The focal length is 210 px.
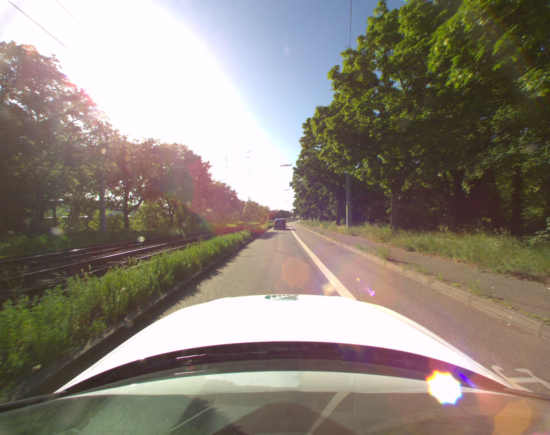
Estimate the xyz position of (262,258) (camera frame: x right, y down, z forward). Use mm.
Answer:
(-623, 1581, 7754)

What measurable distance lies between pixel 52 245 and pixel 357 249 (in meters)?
13.9

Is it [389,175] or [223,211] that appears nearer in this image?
[389,175]

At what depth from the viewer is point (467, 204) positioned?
16749 mm

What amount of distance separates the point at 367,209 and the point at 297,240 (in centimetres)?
1353

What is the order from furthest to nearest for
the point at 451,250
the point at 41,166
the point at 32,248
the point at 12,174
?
the point at 41,166, the point at 12,174, the point at 32,248, the point at 451,250

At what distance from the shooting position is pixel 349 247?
33.8 ft

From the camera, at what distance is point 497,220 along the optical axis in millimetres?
18249

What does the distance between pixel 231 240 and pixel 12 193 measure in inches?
639

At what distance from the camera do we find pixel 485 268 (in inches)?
210

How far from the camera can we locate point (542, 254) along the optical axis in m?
4.64

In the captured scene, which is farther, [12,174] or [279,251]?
[12,174]

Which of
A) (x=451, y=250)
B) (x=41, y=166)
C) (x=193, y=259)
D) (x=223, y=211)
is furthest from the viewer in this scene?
(x=223, y=211)

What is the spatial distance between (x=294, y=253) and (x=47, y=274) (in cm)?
740

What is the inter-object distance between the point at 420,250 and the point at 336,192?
15.8 metres

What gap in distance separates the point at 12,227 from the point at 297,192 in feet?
110

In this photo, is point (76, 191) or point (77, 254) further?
point (76, 191)

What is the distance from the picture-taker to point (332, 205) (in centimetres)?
3881

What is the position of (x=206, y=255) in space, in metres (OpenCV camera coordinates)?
(-2.29, 1.23, 6.51)

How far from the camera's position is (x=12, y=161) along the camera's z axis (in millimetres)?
12477

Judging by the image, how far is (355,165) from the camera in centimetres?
1269

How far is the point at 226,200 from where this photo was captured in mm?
54543

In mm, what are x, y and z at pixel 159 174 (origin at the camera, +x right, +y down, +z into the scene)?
(-17099, -5939, 29415)
